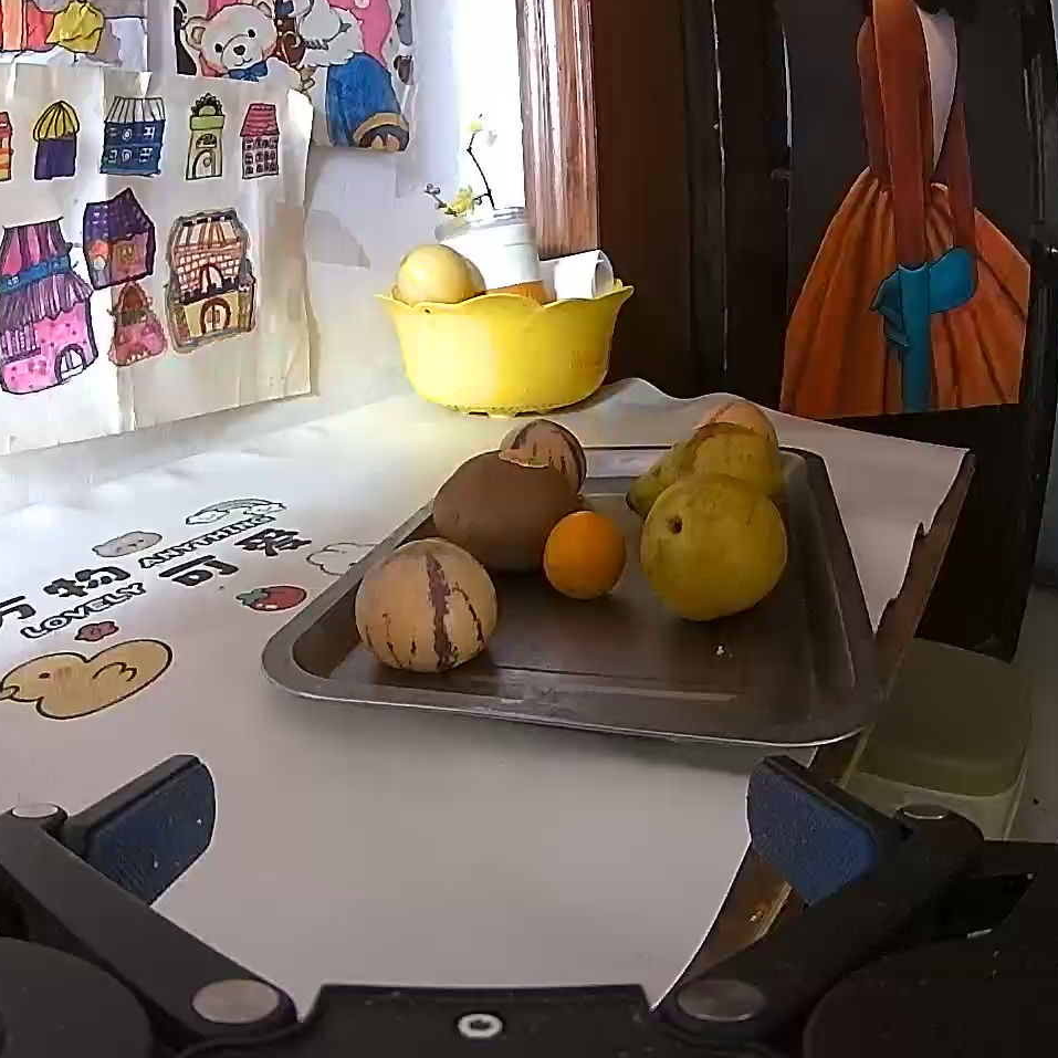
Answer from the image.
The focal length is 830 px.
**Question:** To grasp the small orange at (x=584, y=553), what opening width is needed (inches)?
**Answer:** The width of the small orange at (x=584, y=553) is 1.3 in.

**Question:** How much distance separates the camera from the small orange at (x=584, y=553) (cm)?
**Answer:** The camera is separated from the small orange at (x=584, y=553) by 32.2 cm.

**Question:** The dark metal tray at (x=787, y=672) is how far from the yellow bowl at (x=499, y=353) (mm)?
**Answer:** The distance of the yellow bowl at (x=499, y=353) from the dark metal tray at (x=787, y=672) is about 402 mm.

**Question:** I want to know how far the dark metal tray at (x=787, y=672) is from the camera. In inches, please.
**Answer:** The dark metal tray at (x=787, y=672) is at a depth of 10.3 in.

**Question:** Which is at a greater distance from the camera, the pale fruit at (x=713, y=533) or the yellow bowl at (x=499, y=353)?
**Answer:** Between the pale fruit at (x=713, y=533) and the yellow bowl at (x=499, y=353), the object deeper in the scene is the yellow bowl.

